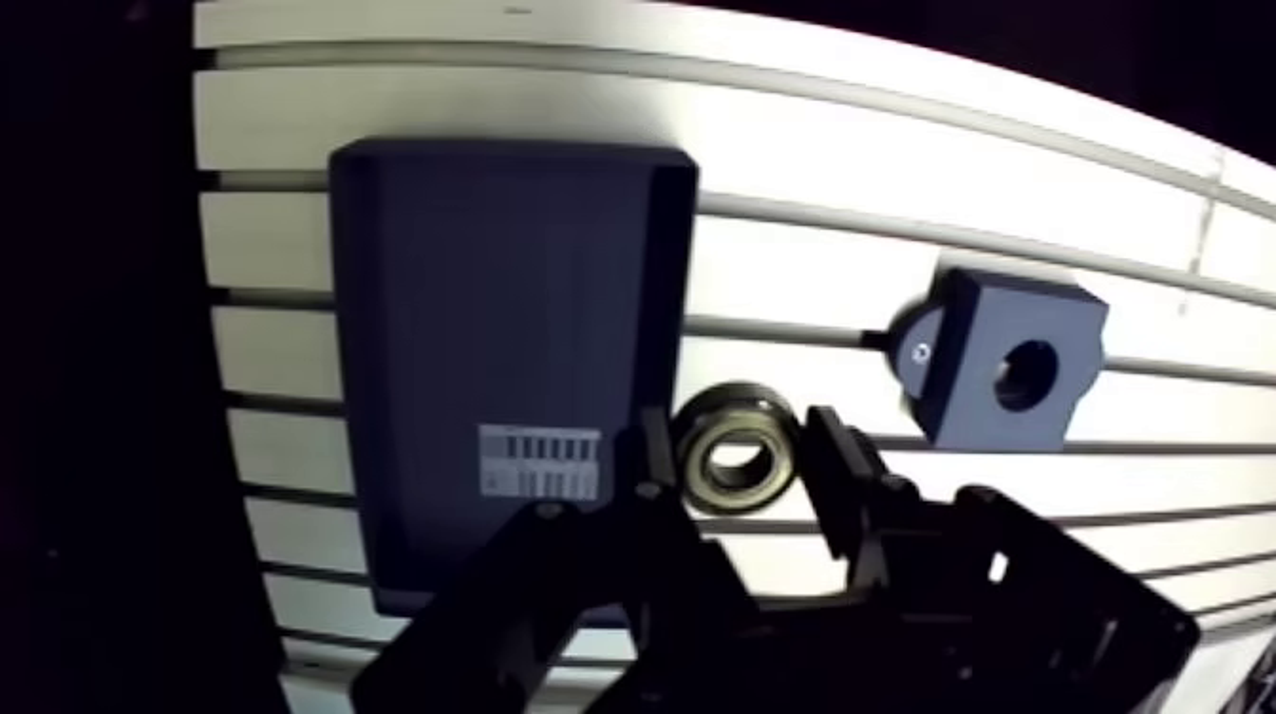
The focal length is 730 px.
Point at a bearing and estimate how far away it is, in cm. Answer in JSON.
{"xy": [707, 441], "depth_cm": 17.3}
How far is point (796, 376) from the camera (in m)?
0.30
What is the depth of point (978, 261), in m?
0.28
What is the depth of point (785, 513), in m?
0.33
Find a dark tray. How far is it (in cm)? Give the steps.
Pixel: (504, 342)
Edge pixels: (342, 376), (675, 376)
Size in pixels = 675 - 342 = 333 px
True size: about 12.6 cm
Depth = focal length * true size / size in pixels = 730 * 12.6 / 333 = 27.6 cm
